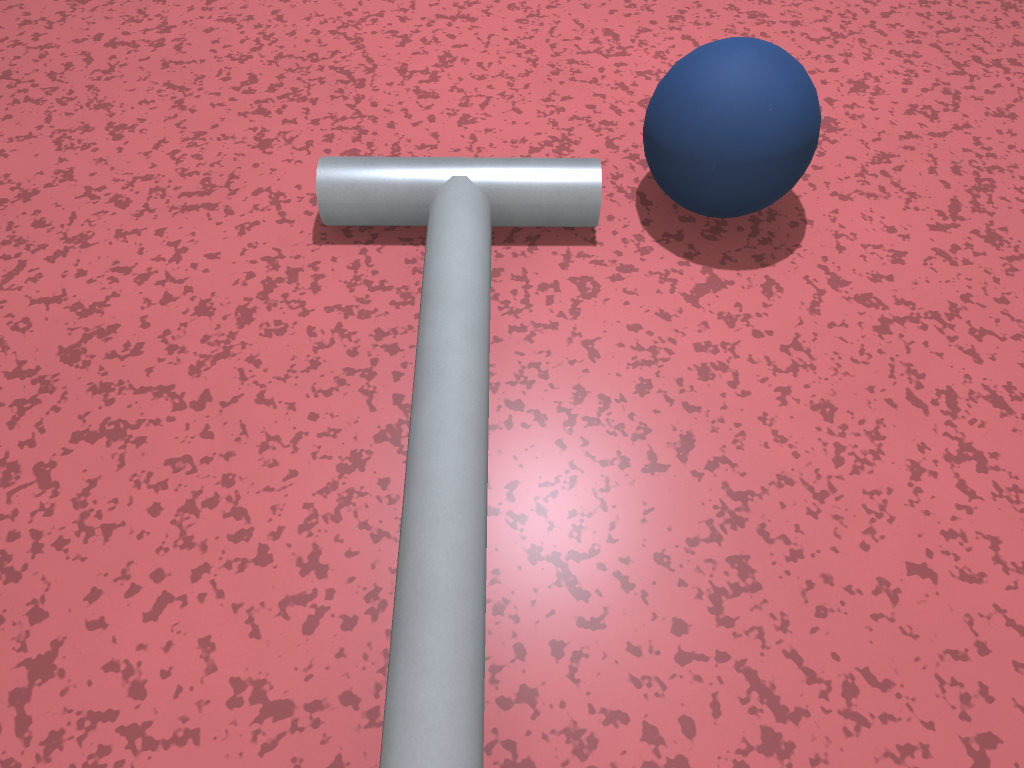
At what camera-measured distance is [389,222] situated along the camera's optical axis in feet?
0.97

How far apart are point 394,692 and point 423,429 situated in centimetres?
7.4

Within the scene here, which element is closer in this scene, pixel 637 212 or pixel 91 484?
pixel 91 484

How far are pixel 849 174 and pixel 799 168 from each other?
70 millimetres

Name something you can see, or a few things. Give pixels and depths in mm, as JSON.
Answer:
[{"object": "ball", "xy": [731, 127], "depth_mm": 260}]

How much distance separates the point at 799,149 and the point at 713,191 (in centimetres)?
3.3

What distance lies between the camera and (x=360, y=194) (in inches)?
11.23

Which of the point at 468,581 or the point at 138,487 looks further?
the point at 138,487

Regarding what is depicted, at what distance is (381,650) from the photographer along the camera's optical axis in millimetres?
206

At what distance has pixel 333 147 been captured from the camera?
335 millimetres

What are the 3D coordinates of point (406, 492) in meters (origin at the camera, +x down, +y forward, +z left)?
(0.031, 0.213, 0.030)

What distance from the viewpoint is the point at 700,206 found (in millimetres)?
287

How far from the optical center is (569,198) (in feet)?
0.94

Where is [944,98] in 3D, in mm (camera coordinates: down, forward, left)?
(-140, 362, -212)

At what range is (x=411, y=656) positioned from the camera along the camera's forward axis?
0.598ft

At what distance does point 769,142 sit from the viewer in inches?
10.28

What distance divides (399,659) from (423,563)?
2.4cm

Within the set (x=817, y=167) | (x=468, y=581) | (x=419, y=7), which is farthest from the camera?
(x=419, y=7)
